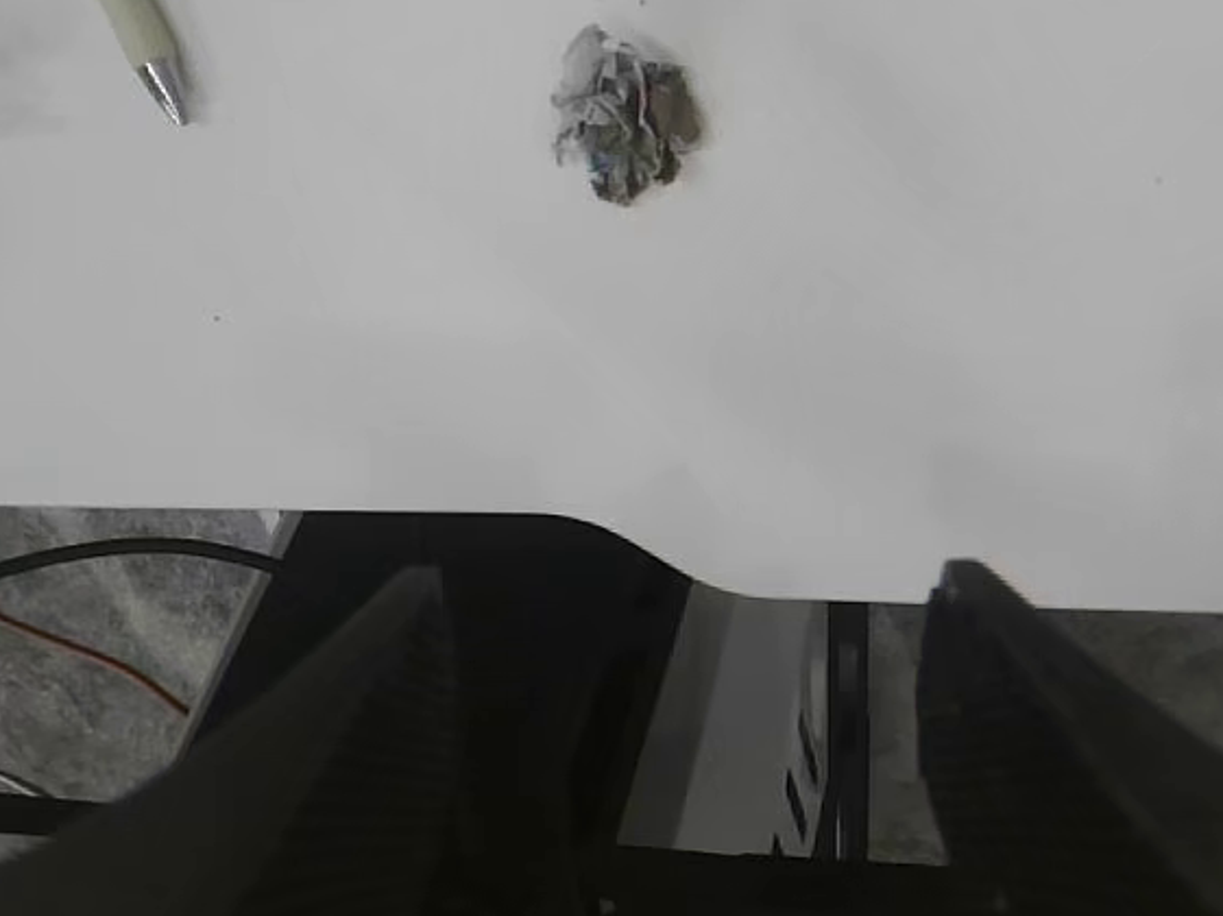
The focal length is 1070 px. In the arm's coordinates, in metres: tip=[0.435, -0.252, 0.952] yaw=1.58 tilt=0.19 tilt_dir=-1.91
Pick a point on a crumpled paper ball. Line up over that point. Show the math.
Crumpled paper ball: pixel (624, 118)
Where the gripper would land: (784, 247)
Offset right in the picture: about -0.037 m
Offset up in the picture: about 0.033 m
Picture right, in the arm's axes = (cos(yaw), sin(yaw)) = (cos(1.58), sin(1.58)) = (-0.009, 1.000)
Picture up, in the arm's axes = (-sin(yaw), cos(yaw)) = (-1.000, -0.009)
Move = offset right * picture right + offset up * picture up = -0.037 * (-0.009, 1.000) + 0.033 * (-1.000, -0.009) = (-0.033, -0.037) m
Target = tip + move = (0.435, -0.252) + (-0.033, -0.037) = (0.402, -0.289) m
Distance to move = sqrt((-0.033)^2 + (-0.037)^2) = 0.050 m
Lined up before moving (within 0.02 m)? 0.050 >= 0.02, so no
